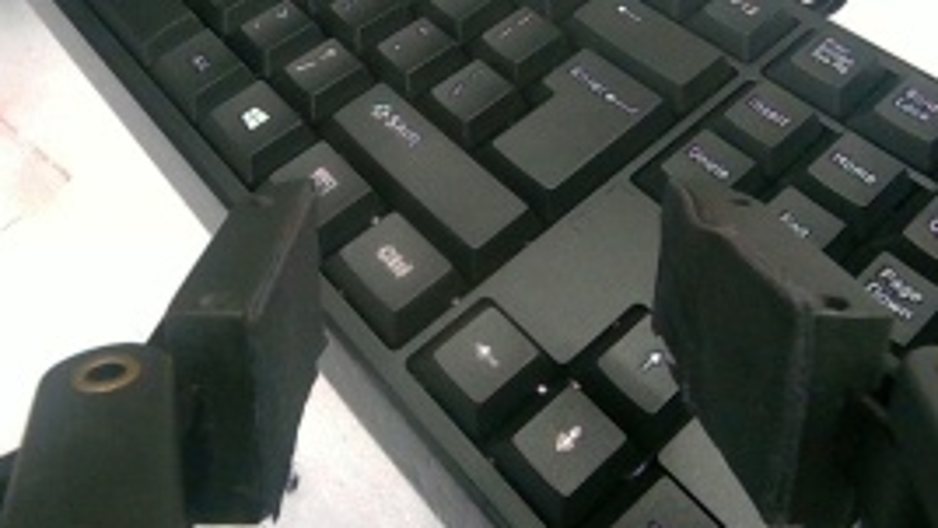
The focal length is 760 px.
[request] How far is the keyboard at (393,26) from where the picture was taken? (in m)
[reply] Roughly 0.177 meters from the viewpoint.
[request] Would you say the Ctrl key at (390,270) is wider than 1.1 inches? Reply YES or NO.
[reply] NO
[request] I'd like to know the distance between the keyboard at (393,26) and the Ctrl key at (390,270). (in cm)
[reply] Close to 6.6 centimeters.
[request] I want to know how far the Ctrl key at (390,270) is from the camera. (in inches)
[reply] It's roughly 5.4 inches from the lens.
